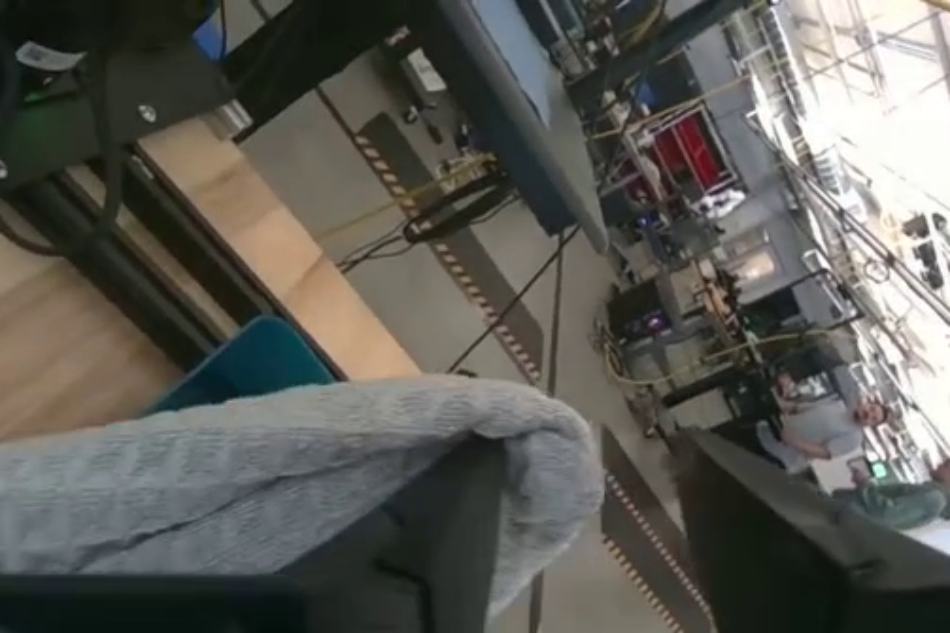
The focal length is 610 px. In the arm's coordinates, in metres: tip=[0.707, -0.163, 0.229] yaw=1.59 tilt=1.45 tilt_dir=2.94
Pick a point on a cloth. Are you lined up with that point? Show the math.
Cloth: at (539, 463)
Spot straight below the gripper: (589, 447)
Gap right in the picture ≈ -0.006 m
Gap up in the picture ≈ -0.006 m
Picture right, in the arm's axes = (cos(yaw), sin(yaw)) = (cos(1.59), sin(1.59)) = (-0.019, 1.000)
Picture up, in the arm's axes = (-sin(yaw), cos(yaw)) = (-1.000, -0.019)
Move = gap right × picture right + gap up × picture up = -0.006 × (-0.019, 1.000) + (-0.006) × (-1.000, -0.019) = (0.006, -0.006) m
Target = tip + move = (0.707, -0.163) + (0.006, -0.006) = (0.713, -0.169) m
Distance to move = √(0.006² + (-0.006)²) = 0.008 m
Lined up (within 0.02 m)? 0.008 < 0.02, so yes
